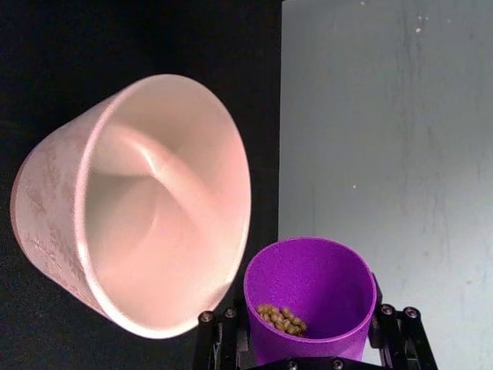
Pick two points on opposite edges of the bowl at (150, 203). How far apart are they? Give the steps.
Actual size ≈ 13.1 cm
Edges: (56, 130), (239, 265)
Apparent size = √((239 - 56)² + (265 - 130)²) = 227 px
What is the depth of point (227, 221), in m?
0.24
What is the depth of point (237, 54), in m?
0.39
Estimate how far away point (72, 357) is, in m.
0.20
